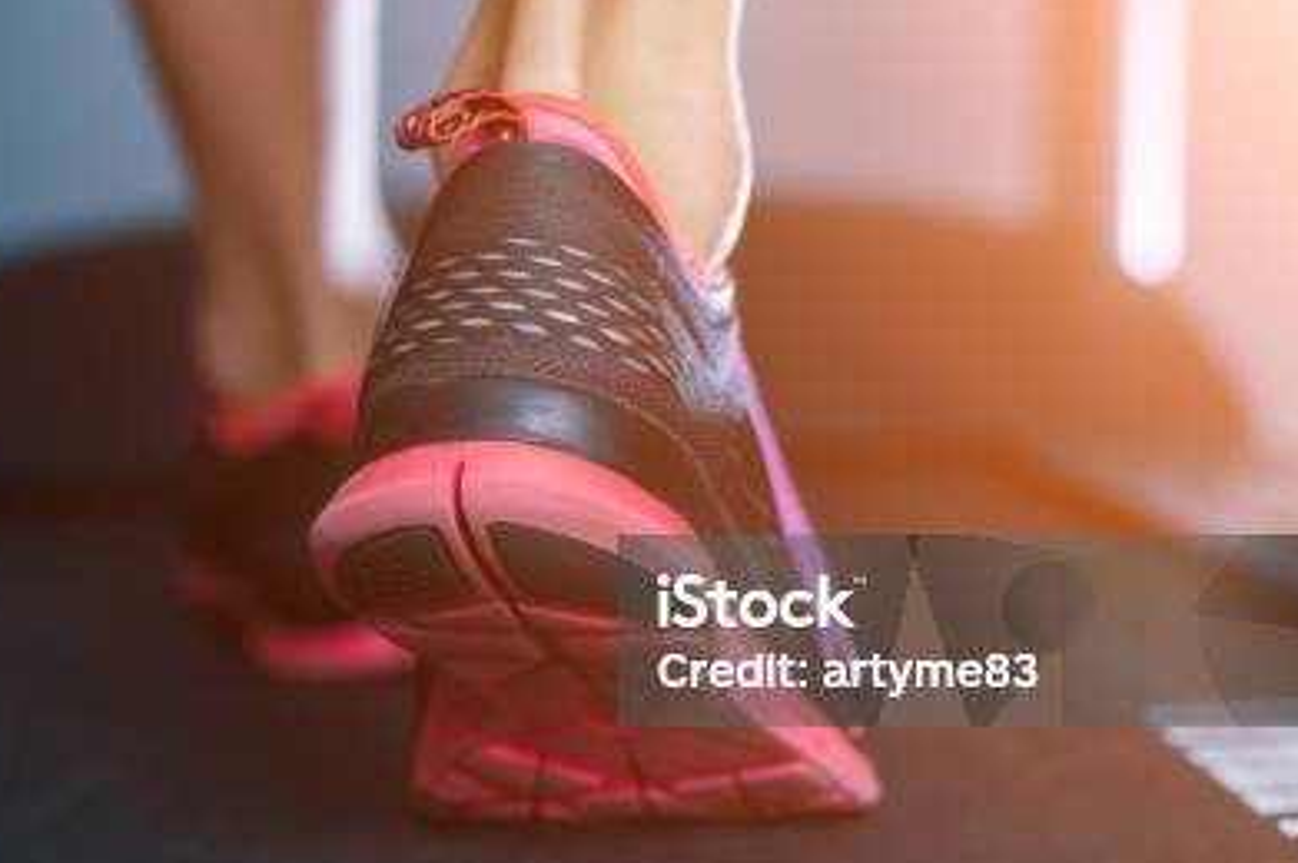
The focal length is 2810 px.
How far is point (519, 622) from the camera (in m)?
0.541
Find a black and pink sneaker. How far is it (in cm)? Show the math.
Position in the image: (552, 482)
Edge pixels: (499, 97), (619, 814)
Size in pixels = √((619 − 499)² + (814 − 97)²) = 727 px
Real size ≈ 14.2 cm
Distance from the camera = focal length × real size / size in pixels = 2810 × 14.2 / 727 = 54.9 cm
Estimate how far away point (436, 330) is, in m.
0.546
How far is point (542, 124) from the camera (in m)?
0.559
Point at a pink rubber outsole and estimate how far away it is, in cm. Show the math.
Position in the image: (552, 655)
Edge pixels: (340, 489), (805, 814)
Size in pixels = √((805 − 340)² + (814 − 489)²) = 567 px
Real size ≈ 11.5 cm
Distance from the camera = focal length × real size / size in pixels = 2810 × 11.5 / 567 = 57.0 cm
